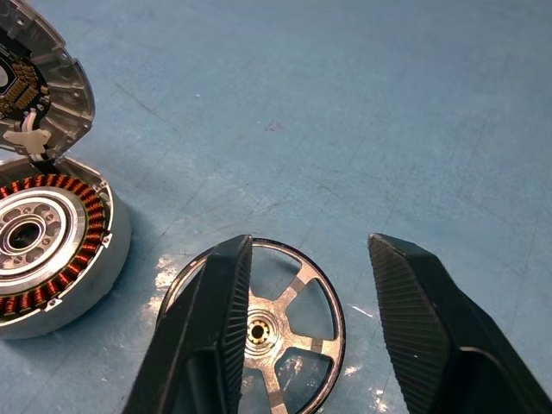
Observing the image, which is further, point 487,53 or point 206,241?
point 487,53

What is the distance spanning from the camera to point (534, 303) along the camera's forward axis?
7.55 inches

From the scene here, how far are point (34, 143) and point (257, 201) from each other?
12.8 cm

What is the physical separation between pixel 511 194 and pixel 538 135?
0.209 feet

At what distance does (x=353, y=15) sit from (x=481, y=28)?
0.118 m

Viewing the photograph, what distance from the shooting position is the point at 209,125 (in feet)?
0.834

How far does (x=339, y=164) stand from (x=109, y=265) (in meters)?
0.156

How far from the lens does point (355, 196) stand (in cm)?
22.4

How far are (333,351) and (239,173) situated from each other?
12.7cm

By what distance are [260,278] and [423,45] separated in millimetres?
251

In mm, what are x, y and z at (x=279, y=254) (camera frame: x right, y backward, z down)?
(5, -207, 29)

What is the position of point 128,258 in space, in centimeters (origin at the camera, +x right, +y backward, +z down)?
(-8.6, -20.4, 3.1)

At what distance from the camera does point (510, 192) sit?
0.227 metres

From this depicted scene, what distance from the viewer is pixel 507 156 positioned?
0.242m

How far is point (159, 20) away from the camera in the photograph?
0.316m

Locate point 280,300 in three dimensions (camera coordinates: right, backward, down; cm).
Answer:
(0.4, -16.7, 4.5)

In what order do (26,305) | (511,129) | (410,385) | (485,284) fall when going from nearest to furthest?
(410,385) → (26,305) → (485,284) → (511,129)

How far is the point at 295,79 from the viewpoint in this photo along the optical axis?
27.6cm

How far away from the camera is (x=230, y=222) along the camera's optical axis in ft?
0.709

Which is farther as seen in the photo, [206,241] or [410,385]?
[206,241]

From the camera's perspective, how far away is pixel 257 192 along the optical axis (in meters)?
0.226

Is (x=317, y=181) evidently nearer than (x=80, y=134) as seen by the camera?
No

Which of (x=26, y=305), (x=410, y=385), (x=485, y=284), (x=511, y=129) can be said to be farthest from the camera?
(x=511, y=129)
